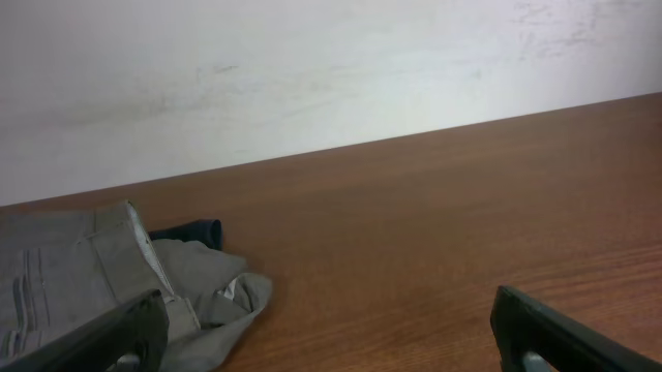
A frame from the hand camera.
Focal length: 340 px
Query: How far forward of the tool tip is the dark blue garment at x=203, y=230, along the tool axis? I need it in m. No need to be exact. Just the number.
Result: 0.27
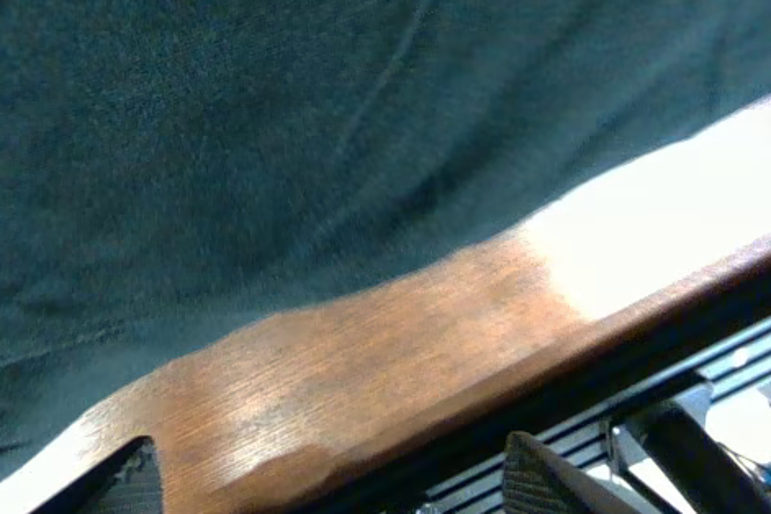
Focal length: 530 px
Query: How far forward of the tool tip is the T-shirt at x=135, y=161, along the tool axis? I need it in m. No need to be exact. Just the number.
Result: 0.05
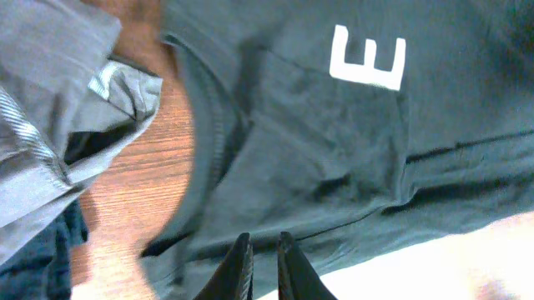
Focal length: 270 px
Query: How far forward of the tool tip is the T-shirt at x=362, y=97, along the tool axis? I need it in m. No need to be exact. Just the number.
Result: 0.19
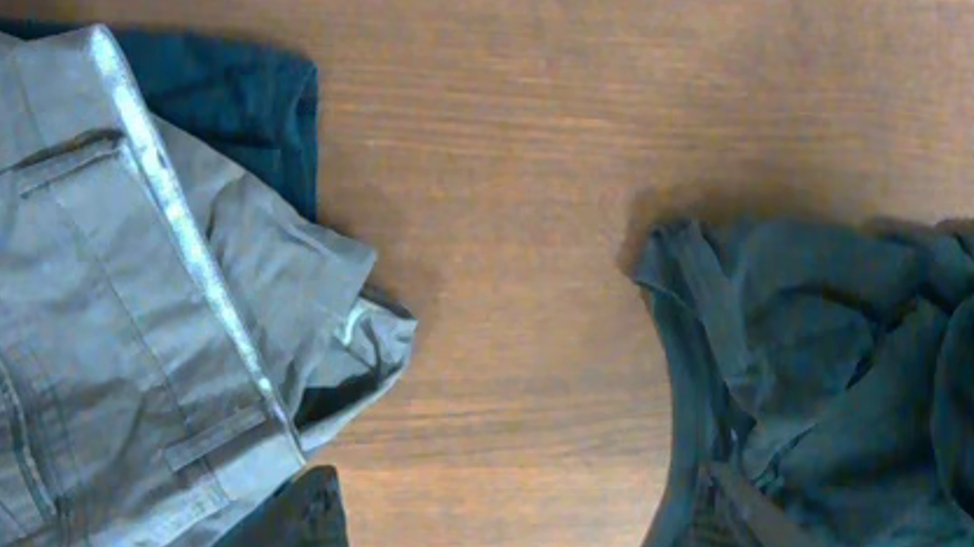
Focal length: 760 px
Query: How far forward of the tool tip is the dark blue garment at x=230, y=89, along the tool axis? I need it in m. No need to be exact. Just the number.
Result: 0.32
